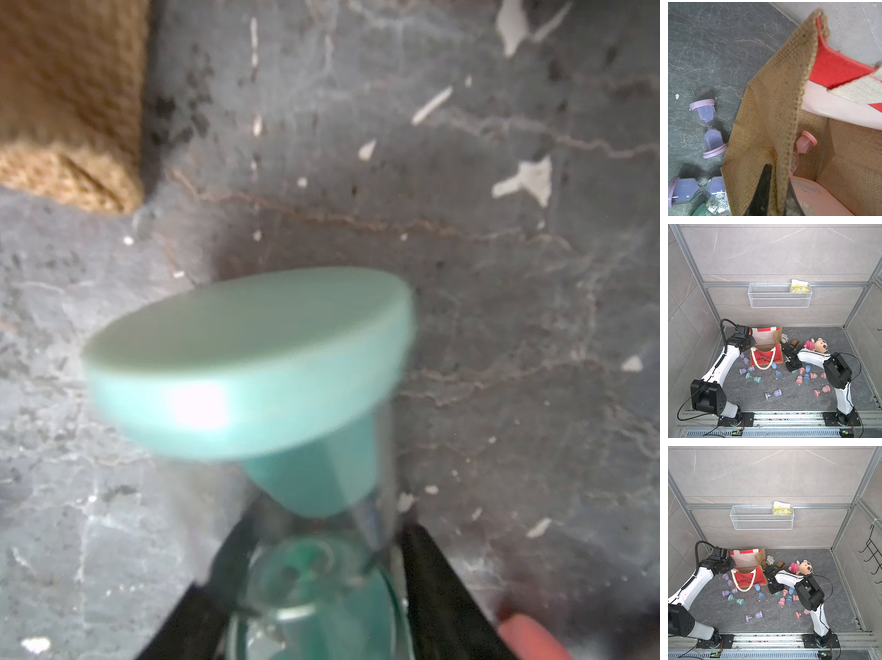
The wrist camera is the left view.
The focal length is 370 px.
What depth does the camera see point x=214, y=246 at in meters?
0.072 m
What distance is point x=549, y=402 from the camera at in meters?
0.084 m
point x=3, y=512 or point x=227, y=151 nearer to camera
point x=227, y=151
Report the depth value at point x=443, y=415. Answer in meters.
0.085 m
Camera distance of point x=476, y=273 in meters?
0.074 m
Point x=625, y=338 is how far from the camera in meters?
0.079 m
